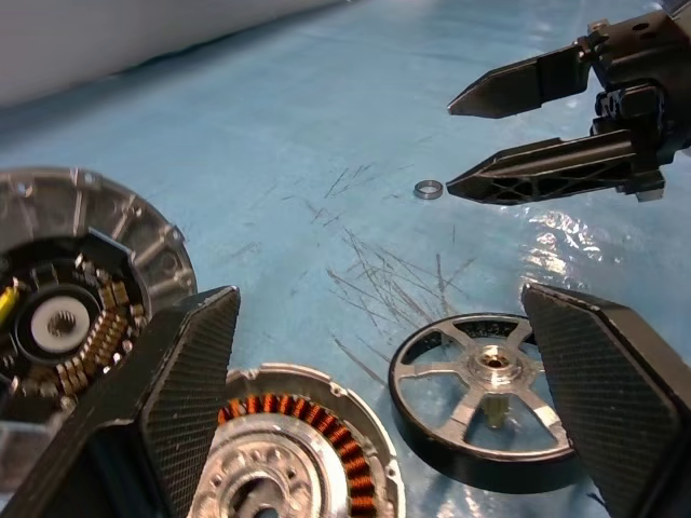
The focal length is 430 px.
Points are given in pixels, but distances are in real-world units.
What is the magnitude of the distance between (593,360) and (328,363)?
0.474 ft

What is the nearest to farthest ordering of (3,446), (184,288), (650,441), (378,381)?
1. (650,441)
2. (3,446)
3. (184,288)
4. (378,381)

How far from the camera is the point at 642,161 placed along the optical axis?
0.168m

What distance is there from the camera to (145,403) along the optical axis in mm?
61

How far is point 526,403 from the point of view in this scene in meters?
0.158

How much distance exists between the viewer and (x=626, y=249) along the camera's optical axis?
0.257 m

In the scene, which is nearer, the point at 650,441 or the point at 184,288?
the point at 650,441

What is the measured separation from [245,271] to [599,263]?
0.695 ft

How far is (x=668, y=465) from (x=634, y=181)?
148 mm

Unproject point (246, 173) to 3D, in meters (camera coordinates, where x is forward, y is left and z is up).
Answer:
(0.348, 0.081, 0.073)

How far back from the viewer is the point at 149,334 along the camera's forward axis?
75mm

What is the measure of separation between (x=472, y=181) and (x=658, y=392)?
0.508 feet

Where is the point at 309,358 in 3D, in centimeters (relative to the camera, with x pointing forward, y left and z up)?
(20.9, 1.8, -4.8)

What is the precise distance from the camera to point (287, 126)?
1.343 ft

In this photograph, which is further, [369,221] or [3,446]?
[369,221]

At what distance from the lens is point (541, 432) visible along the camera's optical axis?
17.5 centimetres

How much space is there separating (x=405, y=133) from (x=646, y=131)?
23.7 cm

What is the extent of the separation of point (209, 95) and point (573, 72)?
391mm

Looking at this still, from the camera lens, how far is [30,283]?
12.8cm

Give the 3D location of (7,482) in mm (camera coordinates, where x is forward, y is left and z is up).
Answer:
(115, 93, -61)

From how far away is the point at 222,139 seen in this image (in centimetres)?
39.6

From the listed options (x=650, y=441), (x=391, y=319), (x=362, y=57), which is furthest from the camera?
(x=362, y=57)

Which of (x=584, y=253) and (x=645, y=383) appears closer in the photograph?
(x=645, y=383)
